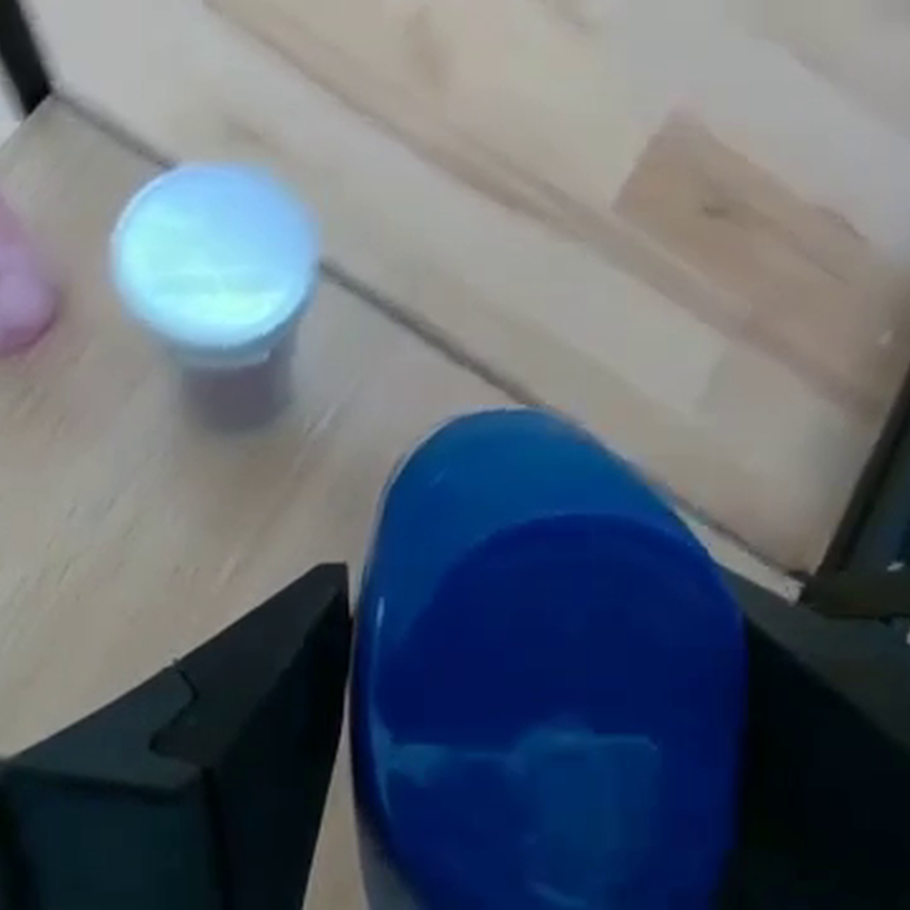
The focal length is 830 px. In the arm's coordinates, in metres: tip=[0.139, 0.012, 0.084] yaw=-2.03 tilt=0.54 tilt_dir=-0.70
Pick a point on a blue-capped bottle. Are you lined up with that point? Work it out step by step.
Blue-capped bottle: at (549, 663)
Going straight down, the gripper lands at: (517, 599)
Error right in the picture ~ -0.005 m, after correcting for the viewing angle (in raw pixels, the point is right of the landing spot)
Error up in the picture ~ -0.005 m
Picture right, in the arm's axes = (cos(yaw), sin(yaw)) = (cos(-2.03), sin(-2.03)) = (-0.443, -0.896)
Picture up, in the arm's axes = (-sin(yaw), cos(yaw)) = (0.896, -0.443)
Move = error right * picture right + error up * picture up = -0.005 * (-0.443, -0.896) + (-0.005) * (0.896, -0.443) = (-0.002, 0.007) m
Goal = tip + move = (0.139, 0.012) + (-0.002, 0.007) = (0.137, 0.019) m
Length of the move = sqrt((-0.002)**2 + 0.007**2) = 0.007 m
Lined up (within 0.02 m)? 0.007 < 0.02, so yes
